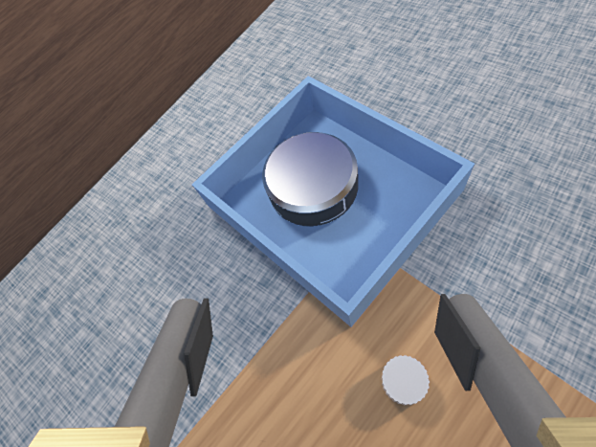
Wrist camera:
additional distance the can at (311,178) beyond the cap at (405,380): 6.3 cm
sensor-to-surface at (494,173) distance: 34.2 cm
camera depth of the surface at (280,439): 27.6 cm
the cap at (405,380) to the surface at (288,312) dist: 10.4 cm
the tray at (376,209) distance to camera: 34.2 cm
the surface at (288,312) distance to camera: 31.7 cm
